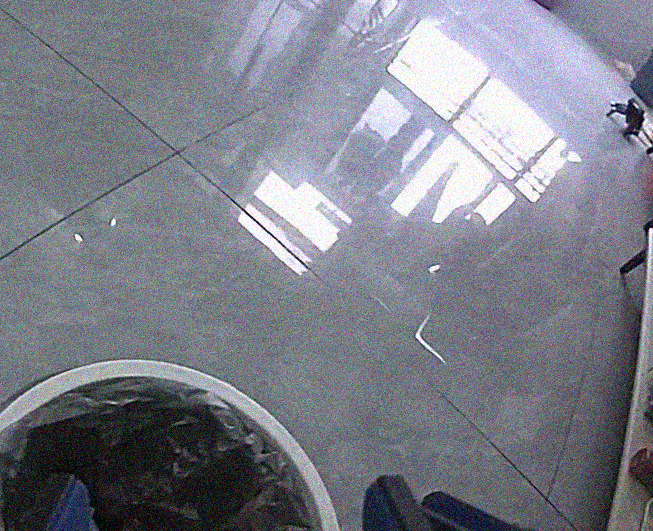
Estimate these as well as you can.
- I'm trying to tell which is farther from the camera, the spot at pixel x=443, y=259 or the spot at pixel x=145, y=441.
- The spot at pixel x=443, y=259
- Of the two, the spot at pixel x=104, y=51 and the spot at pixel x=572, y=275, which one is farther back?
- The spot at pixel x=572, y=275
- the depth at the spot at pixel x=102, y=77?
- 0.948 m
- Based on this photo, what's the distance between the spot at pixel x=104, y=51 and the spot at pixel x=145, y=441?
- 0.832 m
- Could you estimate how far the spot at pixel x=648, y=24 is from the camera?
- 3.202 m
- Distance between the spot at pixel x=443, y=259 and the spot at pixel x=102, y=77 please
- 0.677 m
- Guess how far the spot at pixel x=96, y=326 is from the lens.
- 0.678 m
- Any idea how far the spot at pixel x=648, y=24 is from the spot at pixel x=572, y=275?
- 2.759 m
